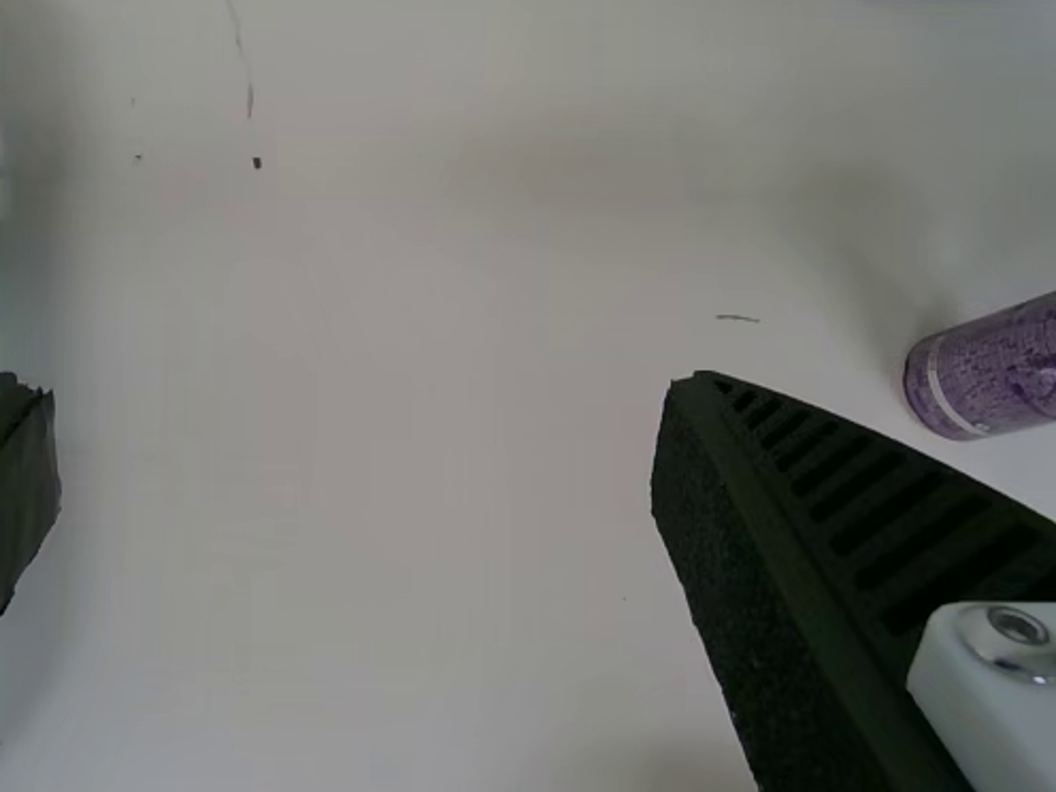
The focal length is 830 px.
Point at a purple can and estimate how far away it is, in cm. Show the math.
Position in the image: (1018, 371)
Edges: (992, 313), (1029, 426)
Span in the image = sqrt((1029 - 992)^2 + (426 - 313)^2) = 119 px
Actual span: about 5.3 cm
Depth = focal length * actual span / span in the image = 830 * 5.3 / 119 = 37.0 cm
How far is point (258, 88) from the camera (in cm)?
42.7
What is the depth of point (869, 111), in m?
0.468
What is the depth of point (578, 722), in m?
0.366
